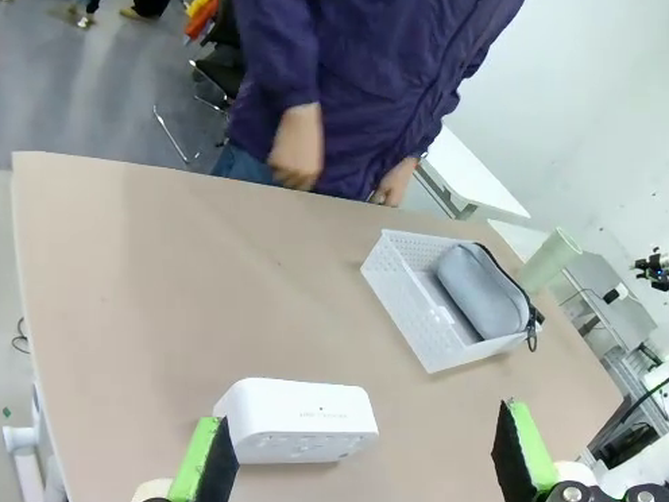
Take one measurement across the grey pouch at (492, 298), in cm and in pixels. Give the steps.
Physical size ≈ 10.3 cm
Edge pixels: (468, 320), (513, 281)
Apparent size = √((513 - 468)² + (320 - 281)²) = 60 px
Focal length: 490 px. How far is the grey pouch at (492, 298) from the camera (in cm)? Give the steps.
Depth = focal length × physical size / apparent size = 490 × 10.3 / 60 = 84.1 cm
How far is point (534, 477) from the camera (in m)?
0.097
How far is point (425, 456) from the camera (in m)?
0.531
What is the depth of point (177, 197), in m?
0.608
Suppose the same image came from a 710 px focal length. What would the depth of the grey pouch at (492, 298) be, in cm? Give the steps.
Depth = focal length × physical size / apparent size = 710 × 10.3 / 60 = 121.9 cm
